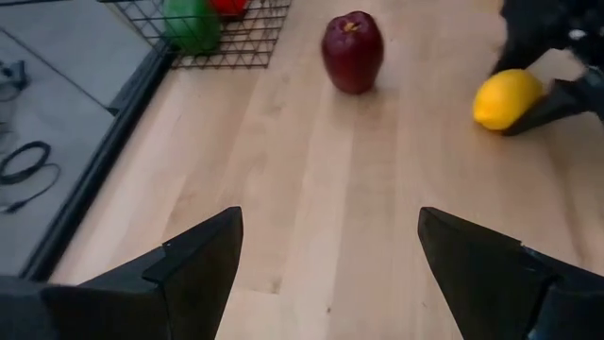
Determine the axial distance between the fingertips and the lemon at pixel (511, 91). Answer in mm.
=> 195 millimetres
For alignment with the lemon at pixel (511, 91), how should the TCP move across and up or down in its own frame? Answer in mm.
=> 181 millimetres right, 31 millimetres up
